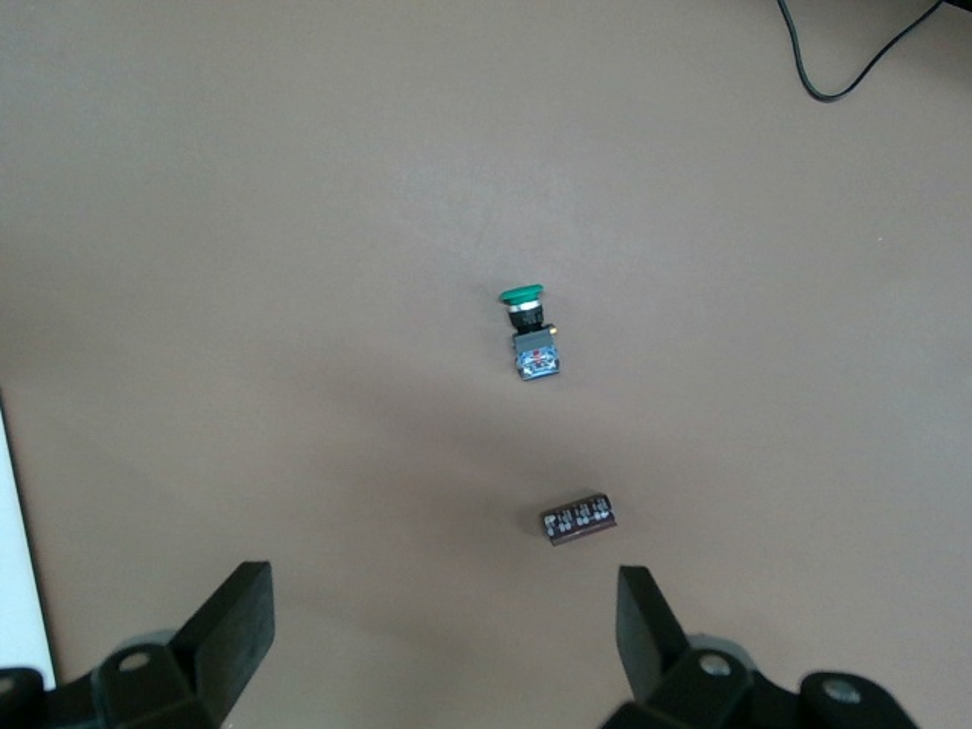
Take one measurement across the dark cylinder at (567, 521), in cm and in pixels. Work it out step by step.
True size ≈ 6.2 cm
Edge pixels: (544, 529), (611, 507)
Size in pixels = √((611 − 544)² + (529 − 507)²) = 71 px
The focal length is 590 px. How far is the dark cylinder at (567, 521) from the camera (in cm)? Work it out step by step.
Distance from the camera = focal length × true size / size in pixels = 590 × 6.2 / 71 = 51.5 cm
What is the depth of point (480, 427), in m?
0.539
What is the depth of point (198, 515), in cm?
55.3
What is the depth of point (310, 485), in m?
0.548
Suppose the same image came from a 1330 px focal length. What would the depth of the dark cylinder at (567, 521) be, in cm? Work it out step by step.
Distance from the camera = focal length × true size / size in pixels = 1330 × 6.2 / 71 = 116.1 cm
